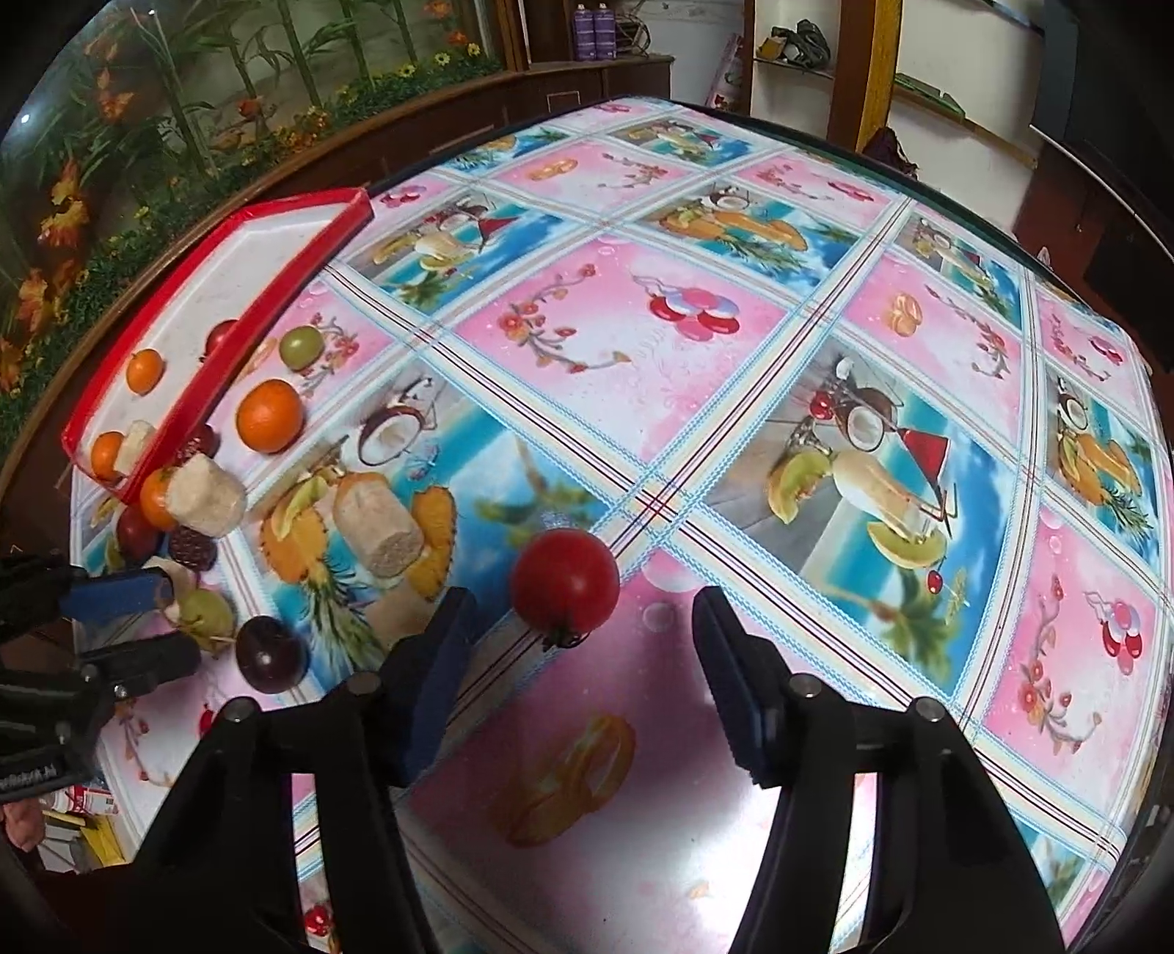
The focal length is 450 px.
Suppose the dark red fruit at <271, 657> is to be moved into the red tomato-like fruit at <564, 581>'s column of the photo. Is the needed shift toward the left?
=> No.
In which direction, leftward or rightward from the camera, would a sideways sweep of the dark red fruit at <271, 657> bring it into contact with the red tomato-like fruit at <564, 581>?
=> Rightward.
